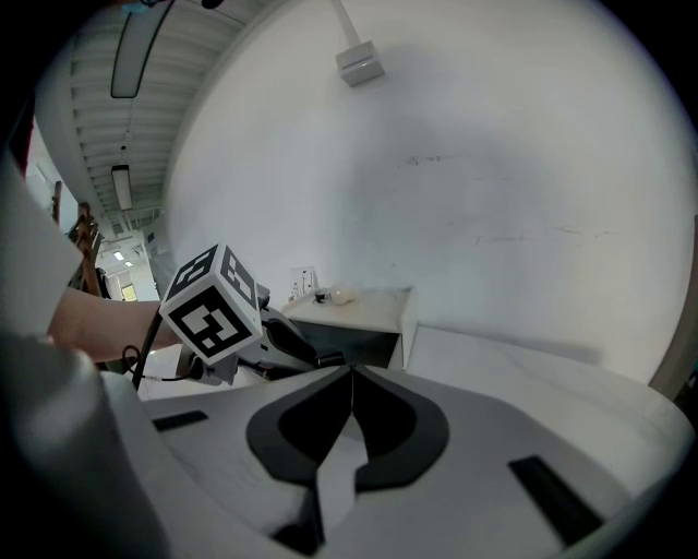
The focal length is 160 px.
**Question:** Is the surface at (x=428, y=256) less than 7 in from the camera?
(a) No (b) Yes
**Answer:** a

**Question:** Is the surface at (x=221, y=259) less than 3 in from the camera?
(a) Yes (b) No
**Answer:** b

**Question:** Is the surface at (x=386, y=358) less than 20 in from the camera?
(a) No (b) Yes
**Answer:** b

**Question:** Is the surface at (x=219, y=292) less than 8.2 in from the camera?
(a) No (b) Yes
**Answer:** b

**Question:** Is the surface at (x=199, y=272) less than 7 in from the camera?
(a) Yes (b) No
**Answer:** a

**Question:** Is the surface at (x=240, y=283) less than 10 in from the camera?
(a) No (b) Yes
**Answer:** b

